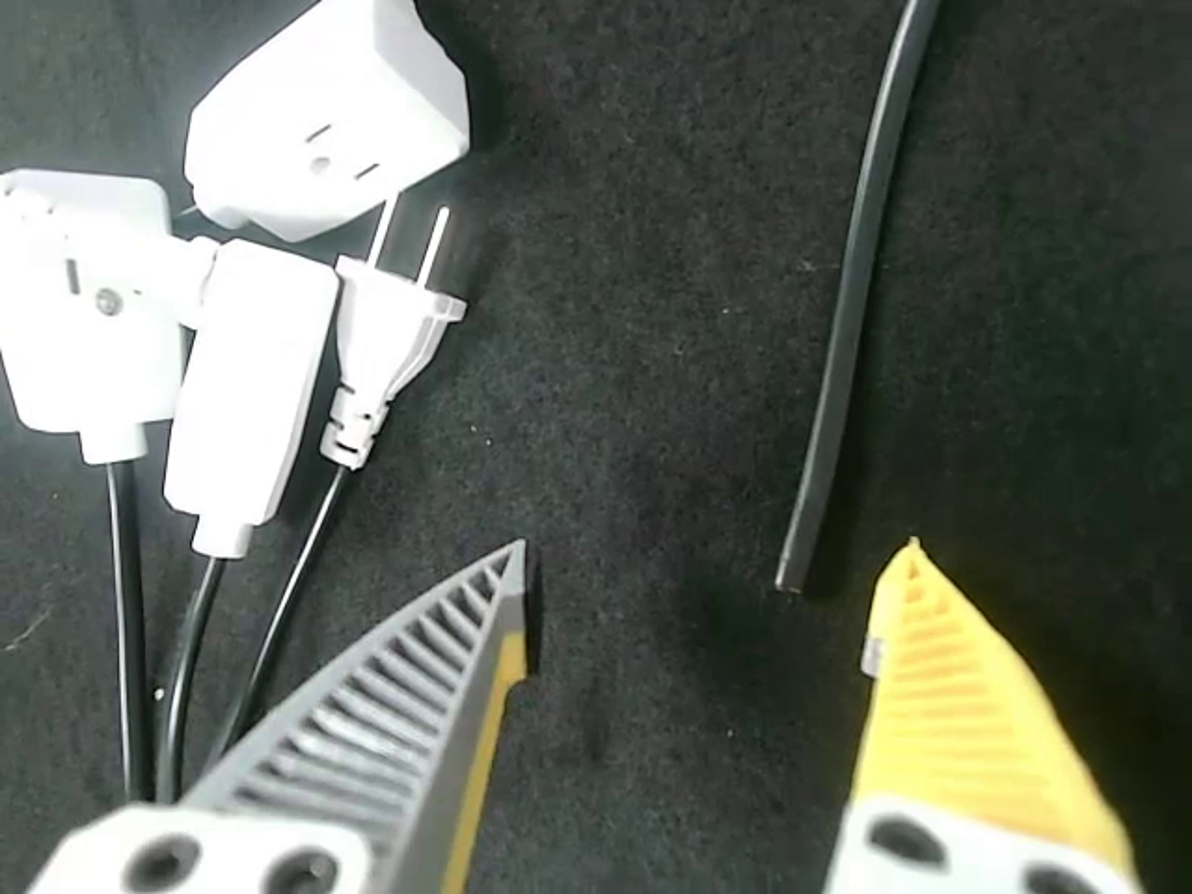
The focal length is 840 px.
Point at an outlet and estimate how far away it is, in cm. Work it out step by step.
Pixel: (326, 112)
Endpoints: (194, 193), (442, 49)
Apparent size = √((442 - 194)² + (193 - 49)²) = 287 px
Real size ≈ 5.7 cm
Distance from the camera = focal length · real size / apparent size = 840 · 5.7 / 287 = 16.7 cm
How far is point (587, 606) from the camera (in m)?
0.152
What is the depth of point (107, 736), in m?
0.195
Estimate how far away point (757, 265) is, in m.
0.146
